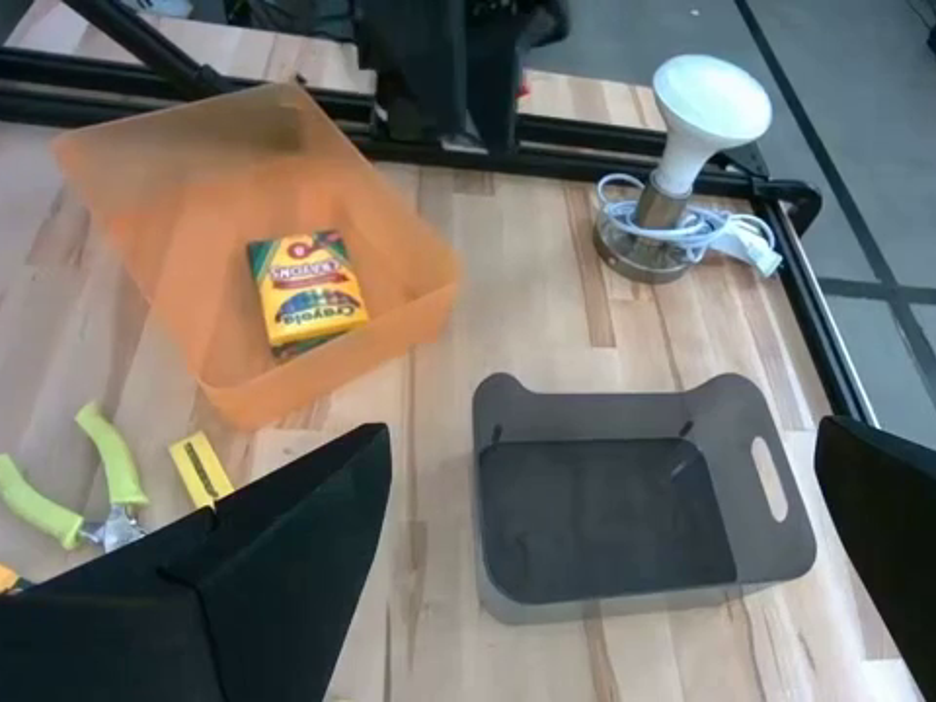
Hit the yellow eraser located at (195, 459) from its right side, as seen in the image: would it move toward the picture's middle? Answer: no
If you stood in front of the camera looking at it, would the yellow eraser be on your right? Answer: yes
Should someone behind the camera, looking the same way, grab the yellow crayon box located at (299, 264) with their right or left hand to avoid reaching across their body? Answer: left
